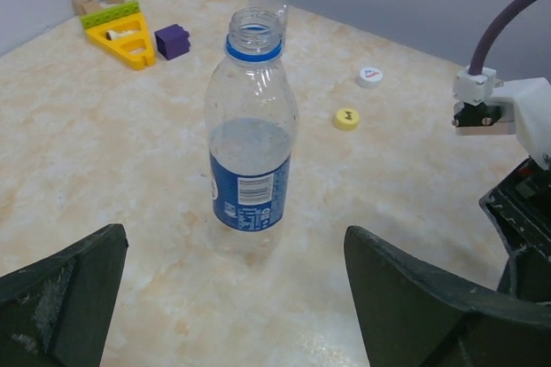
Q1. Are you pointing at the blue-labelled bottle near (250, 103) closely enough that the miss is under 0.04 meters? True or false?
A1. true

Q2. Should the TCP slide left or right to align with the white cap near (370, 75)?
A2. right

Q3. What left-right shift would put the TCP in line with the yellow cap near (346, 118)? A rough figure will do.
A3. right 0.14 meters

Q4. Distance of the blue-labelled bottle near (250, 103) from the lens? A rough figure will do.
A4. 0.23 meters

Q5. In gripper-forward terms, how far away is the yellow cap near (346, 118) from the tips? A rough figure will do.
A5. 0.29 meters

